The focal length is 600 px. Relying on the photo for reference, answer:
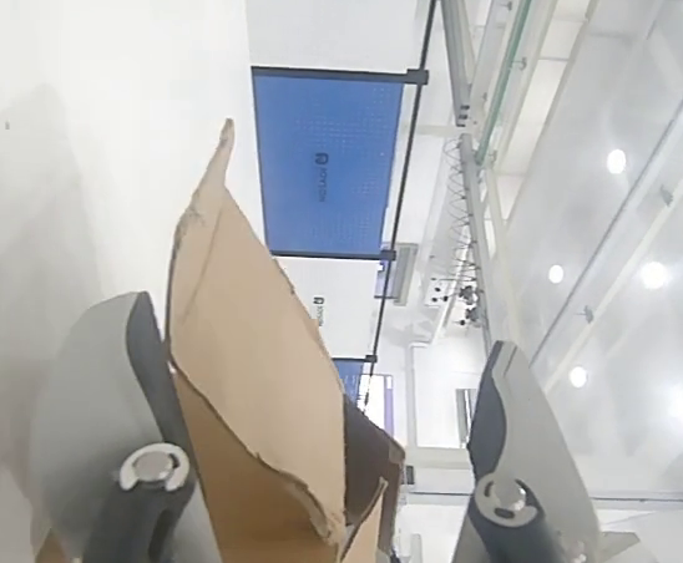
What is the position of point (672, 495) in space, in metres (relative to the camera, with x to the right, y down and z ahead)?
(3.122, 1.994, 5.328)

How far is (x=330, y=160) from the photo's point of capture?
368.9 cm

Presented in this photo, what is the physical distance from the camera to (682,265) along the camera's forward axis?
5.247 m

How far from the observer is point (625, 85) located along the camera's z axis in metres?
5.584

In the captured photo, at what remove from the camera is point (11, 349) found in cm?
13.7

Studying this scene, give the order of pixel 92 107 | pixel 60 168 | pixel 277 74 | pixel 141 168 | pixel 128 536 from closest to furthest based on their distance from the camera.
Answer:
pixel 128 536
pixel 60 168
pixel 92 107
pixel 141 168
pixel 277 74

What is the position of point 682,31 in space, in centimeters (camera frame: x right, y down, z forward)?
(274.3, -200.9, 494.5)

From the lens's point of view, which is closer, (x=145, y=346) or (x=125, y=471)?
(x=125, y=471)

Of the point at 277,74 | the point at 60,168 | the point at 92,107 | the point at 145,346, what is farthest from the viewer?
the point at 277,74

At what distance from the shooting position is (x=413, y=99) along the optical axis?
333.4 cm

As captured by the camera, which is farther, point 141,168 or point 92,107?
point 141,168

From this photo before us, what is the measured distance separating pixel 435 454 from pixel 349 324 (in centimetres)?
220.3

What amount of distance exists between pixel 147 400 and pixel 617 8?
21.336 feet

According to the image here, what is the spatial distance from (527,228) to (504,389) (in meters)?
7.098

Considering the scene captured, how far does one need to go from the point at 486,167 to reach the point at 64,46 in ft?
22.017

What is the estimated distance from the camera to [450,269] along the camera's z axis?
22.345 feet

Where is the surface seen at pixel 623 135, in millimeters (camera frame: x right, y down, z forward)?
(2572, -1329, 5567)

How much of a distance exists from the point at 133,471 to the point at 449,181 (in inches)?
261.58

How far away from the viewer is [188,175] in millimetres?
322

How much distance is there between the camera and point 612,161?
5694 millimetres

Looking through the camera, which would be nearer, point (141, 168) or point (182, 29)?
point (141, 168)

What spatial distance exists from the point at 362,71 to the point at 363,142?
42.1cm

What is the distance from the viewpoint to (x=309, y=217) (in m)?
4.031
